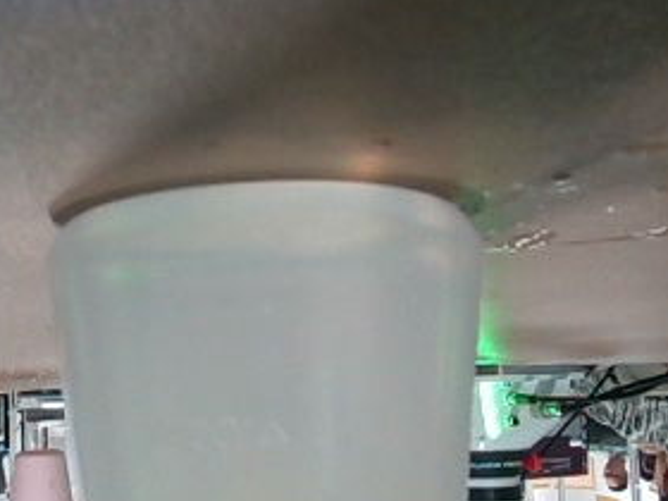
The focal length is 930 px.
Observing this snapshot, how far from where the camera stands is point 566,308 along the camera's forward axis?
36.1 centimetres

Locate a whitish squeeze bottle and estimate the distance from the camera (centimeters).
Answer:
(270, 468), 12.2 centimeters

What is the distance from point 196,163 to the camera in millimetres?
118

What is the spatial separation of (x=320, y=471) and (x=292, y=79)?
5.7 centimetres

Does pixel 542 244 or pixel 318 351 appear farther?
pixel 542 244

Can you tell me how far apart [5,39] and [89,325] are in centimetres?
6.3

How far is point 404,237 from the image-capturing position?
12.9cm

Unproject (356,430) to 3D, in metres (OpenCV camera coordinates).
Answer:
(0.003, 0.024, 0.125)

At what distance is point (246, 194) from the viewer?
12.4cm

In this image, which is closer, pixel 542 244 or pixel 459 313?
pixel 459 313

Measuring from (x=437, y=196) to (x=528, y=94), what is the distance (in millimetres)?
45

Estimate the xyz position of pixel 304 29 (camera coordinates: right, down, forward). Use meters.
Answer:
(-0.003, -0.018, 0.078)

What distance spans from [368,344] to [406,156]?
0.026 metres

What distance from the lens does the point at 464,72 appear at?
9.2cm

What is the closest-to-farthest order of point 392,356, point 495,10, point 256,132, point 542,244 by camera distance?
point 495,10 → point 256,132 → point 392,356 → point 542,244

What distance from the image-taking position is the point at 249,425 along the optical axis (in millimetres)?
122

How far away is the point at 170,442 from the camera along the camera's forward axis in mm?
125

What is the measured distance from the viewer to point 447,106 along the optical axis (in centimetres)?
10.1
